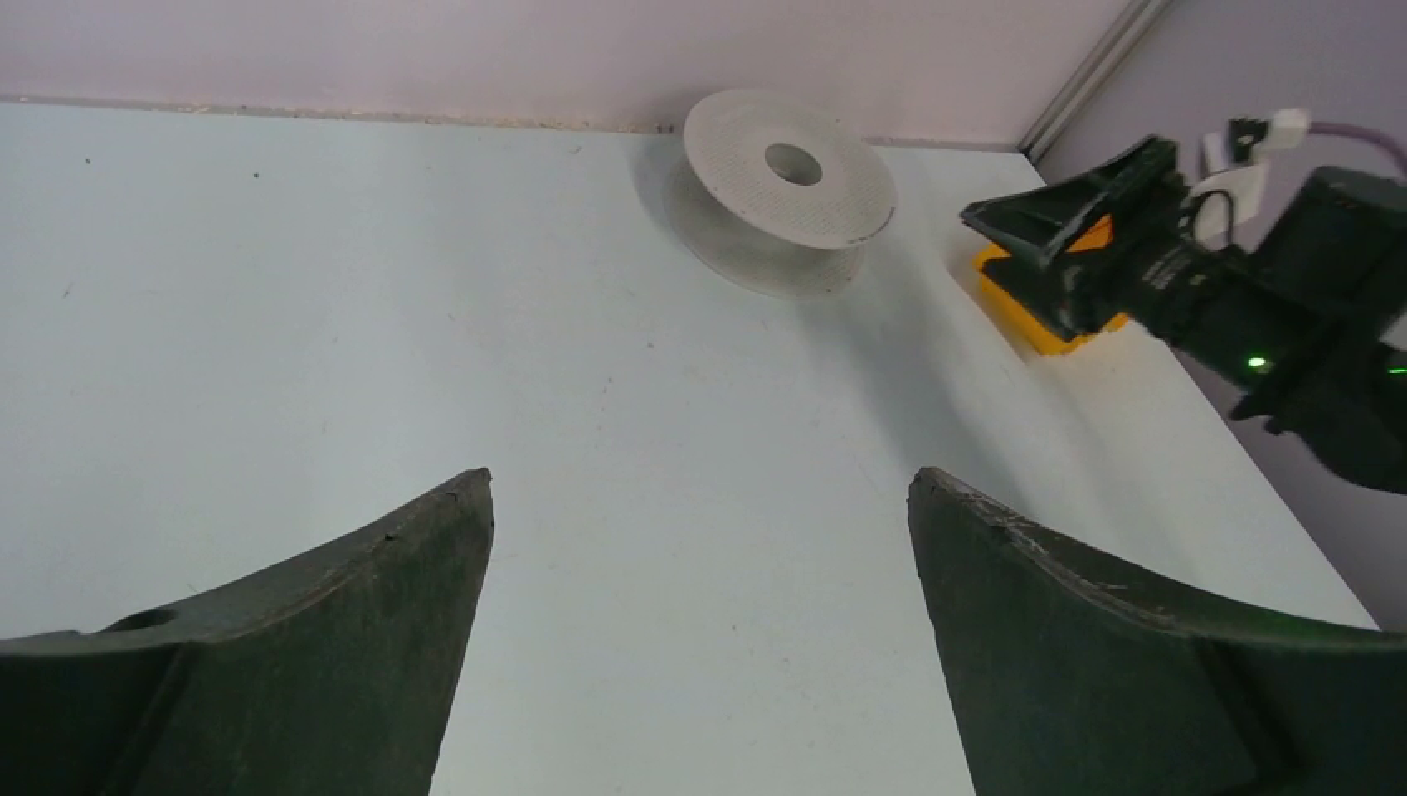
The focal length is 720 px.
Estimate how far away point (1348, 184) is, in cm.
34.7
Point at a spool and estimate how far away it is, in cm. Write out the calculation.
Pixel: (778, 191)
Endpoints: (685, 151), (866, 241)
Span in the image = √((866 − 685)² + (241 − 151)²) = 202 px
Actual span ≈ 16.7 cm
Depth = focal length × actual span / span in the image = 720 × 16.7 / 202 = 59.5 cm
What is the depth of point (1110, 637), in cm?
7.5
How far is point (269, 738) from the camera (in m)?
0.073
